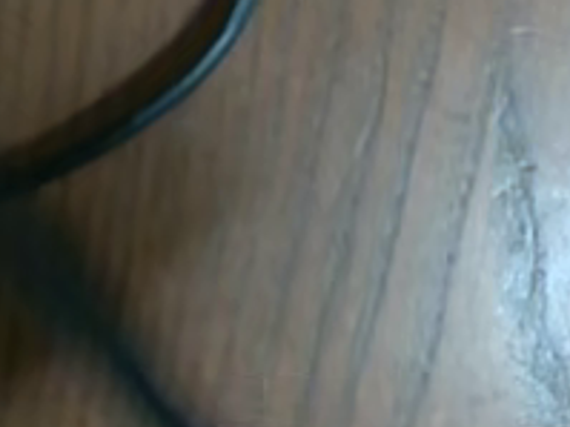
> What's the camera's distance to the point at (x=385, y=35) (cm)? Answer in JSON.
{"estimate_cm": 17.0}
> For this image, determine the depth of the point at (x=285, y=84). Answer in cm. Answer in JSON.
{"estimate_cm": 17.1}
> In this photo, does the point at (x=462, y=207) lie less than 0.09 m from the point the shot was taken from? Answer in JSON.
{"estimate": false}
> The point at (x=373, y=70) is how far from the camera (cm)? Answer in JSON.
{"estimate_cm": 17.1}
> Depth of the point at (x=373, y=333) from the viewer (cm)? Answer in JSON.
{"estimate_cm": 17.8}
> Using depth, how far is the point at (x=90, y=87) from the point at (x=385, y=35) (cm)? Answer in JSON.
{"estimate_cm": 5.4}
